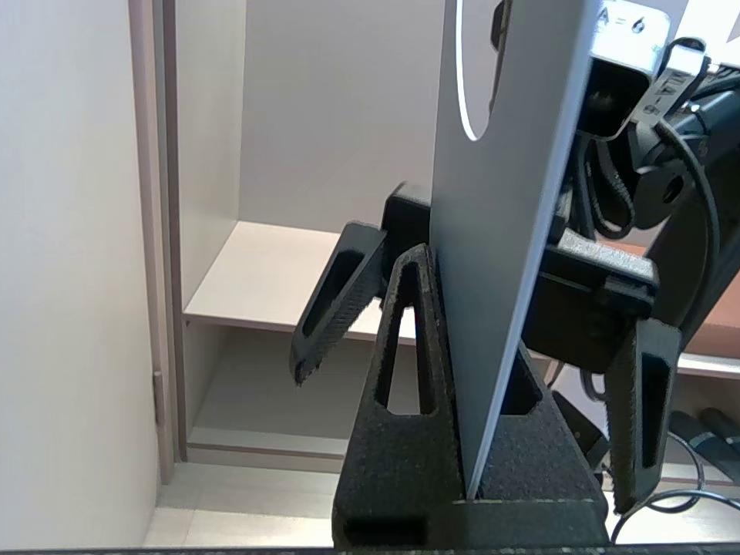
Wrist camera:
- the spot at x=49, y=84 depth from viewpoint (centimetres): 51.3
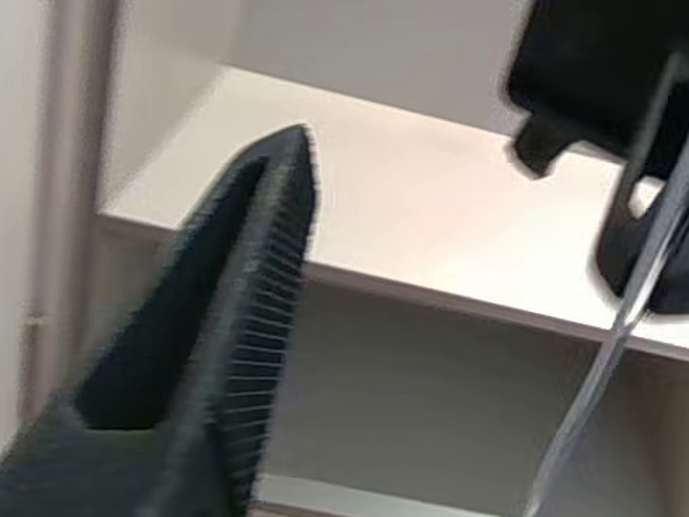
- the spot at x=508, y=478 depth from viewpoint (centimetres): 125.7
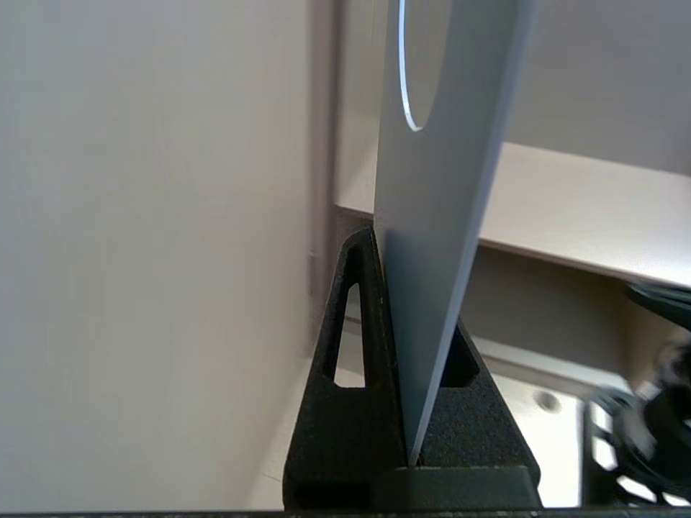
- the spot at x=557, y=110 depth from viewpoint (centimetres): 123.8
